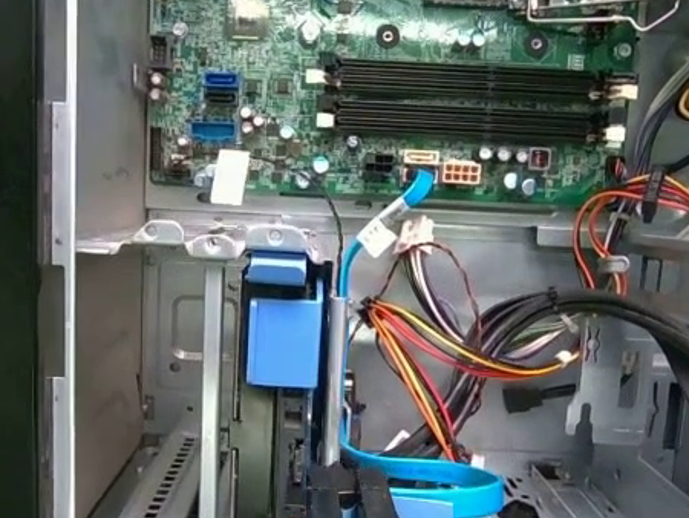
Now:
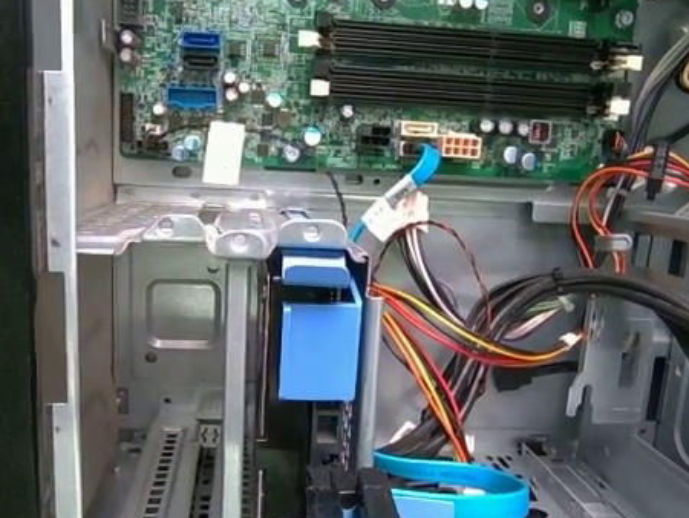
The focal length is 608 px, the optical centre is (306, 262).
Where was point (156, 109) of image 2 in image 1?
[181, 141]
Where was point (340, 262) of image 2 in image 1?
[301, 264]
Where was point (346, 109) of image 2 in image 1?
[351, 139]
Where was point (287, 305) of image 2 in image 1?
[253, 300]
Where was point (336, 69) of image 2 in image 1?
[342, 103]
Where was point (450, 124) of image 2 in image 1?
[453, 153]
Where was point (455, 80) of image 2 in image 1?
[456, 111]
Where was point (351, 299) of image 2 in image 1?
[313, 297]
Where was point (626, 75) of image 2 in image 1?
[627, 104]
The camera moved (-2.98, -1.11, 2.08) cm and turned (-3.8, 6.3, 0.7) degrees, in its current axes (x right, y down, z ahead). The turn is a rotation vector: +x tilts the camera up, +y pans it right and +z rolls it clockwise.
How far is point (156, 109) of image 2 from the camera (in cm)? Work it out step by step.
Same point in image 1: (181, 141)
Lens distortion: small
Without the rotation = (181, 141) rotated by (3.8, -6.3, -0.7) degrees = (105, 96)
Parallax in x = 105 - 156 = -51 px
Pixels from centre = 105 - 306 = -201 px
Depth = (focal length * move right - pixels from centre * move ahead) / parallax = (608 * (-2.98) - (-201) * 2.08) / (-51) = (-1811.84 - (-418.08)) / (-51) = -1393.76 / (-51) = 27.3 cm
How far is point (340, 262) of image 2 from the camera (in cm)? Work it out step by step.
Same point in image 1: (301, 264)
Lens distortion: small
Without the rotation = (301, 264) rotated by (3.8, -6.3, -0.7) degrees = (233, 224)
Parallax in x = 233 - 340 = -107 px
Pixels from centre = 233 - 306 = -73 px
Depth = (focal length * move right - pixels from centre * move ahead) / parallax = (608 * (-2.98) - (-73) * 2.08) / (-107) = (-1811.84 - (-151.84)) / (-107) = -1660 / (-107) = 15.5 cm
